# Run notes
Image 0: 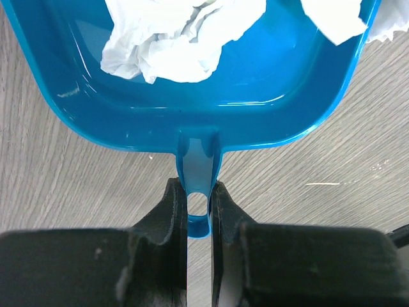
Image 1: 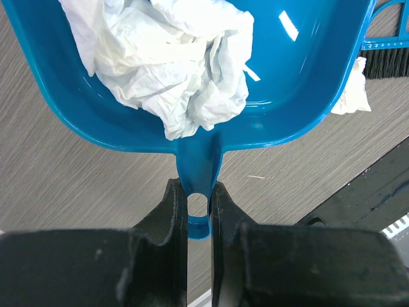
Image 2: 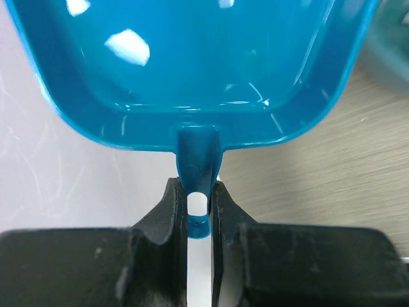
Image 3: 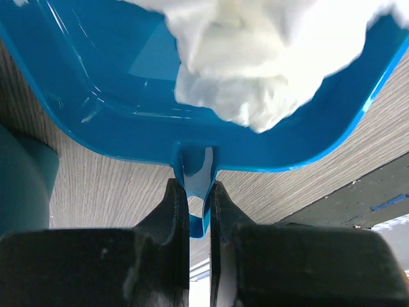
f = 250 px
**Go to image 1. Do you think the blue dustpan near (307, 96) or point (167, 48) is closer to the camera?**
point (167, 48)

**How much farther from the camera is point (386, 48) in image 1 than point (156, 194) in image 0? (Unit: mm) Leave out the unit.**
80

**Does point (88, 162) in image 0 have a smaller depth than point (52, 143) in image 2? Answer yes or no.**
yes

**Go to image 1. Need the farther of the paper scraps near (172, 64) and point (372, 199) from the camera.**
point (372, 199)

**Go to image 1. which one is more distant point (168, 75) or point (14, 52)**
point (14, 52)

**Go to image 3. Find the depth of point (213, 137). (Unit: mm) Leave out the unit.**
119

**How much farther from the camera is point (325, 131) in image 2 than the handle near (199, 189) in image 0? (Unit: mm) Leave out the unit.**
277

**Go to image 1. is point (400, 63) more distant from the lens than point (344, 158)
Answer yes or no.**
no

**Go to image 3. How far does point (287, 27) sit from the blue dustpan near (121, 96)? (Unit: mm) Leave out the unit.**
79

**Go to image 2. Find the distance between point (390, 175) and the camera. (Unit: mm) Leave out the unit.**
371

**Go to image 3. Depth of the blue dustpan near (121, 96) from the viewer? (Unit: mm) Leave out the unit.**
115

